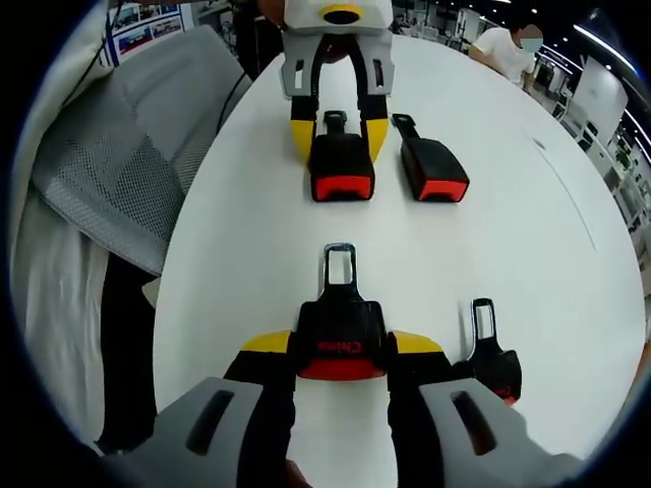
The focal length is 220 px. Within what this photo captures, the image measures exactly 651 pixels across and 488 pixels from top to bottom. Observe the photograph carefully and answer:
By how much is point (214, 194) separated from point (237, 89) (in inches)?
11.32

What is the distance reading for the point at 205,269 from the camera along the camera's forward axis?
0.497 ft

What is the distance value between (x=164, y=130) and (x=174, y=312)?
23.0 cm

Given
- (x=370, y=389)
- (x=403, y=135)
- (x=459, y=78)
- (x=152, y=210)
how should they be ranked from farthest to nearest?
(x=459, y=78) > (x=403, y=135) > (x=152, y=210) > (x=370, y=389)

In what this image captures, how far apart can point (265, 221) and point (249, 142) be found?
0.131m

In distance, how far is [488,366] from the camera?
0.096 meters

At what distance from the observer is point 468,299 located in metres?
0.141

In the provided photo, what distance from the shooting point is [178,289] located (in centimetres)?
14.2

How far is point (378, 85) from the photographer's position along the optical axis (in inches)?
5.92

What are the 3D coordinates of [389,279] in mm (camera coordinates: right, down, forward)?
(41, 26, 151)

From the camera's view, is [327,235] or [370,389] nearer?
[370,389]

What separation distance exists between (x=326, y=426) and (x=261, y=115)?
0.367 meters

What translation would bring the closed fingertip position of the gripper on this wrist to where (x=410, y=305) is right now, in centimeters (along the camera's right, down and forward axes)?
(5.1, -1.8, 1.5)

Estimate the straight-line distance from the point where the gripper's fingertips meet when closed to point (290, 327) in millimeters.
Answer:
33

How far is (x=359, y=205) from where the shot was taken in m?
0.184

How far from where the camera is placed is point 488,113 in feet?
1.040

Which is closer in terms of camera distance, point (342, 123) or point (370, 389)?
point (370, 389)

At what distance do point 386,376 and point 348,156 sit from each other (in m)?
0.167

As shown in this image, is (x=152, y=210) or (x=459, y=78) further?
(x=459, y=78)

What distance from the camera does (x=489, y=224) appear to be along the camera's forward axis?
0.178m

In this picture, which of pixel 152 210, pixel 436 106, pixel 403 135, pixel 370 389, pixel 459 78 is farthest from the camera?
pixel 459 78

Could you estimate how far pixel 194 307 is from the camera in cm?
13.6

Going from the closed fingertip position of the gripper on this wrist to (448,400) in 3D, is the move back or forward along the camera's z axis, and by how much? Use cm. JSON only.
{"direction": "back", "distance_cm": 7.7}

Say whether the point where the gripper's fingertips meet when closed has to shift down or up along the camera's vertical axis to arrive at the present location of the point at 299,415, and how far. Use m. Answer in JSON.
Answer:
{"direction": "down", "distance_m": 0.047}

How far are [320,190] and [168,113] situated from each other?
254mm

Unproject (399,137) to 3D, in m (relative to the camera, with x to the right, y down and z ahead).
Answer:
(0.084, -0.133, 0.242)

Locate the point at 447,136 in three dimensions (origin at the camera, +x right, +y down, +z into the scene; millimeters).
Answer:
(164, -153, 252)
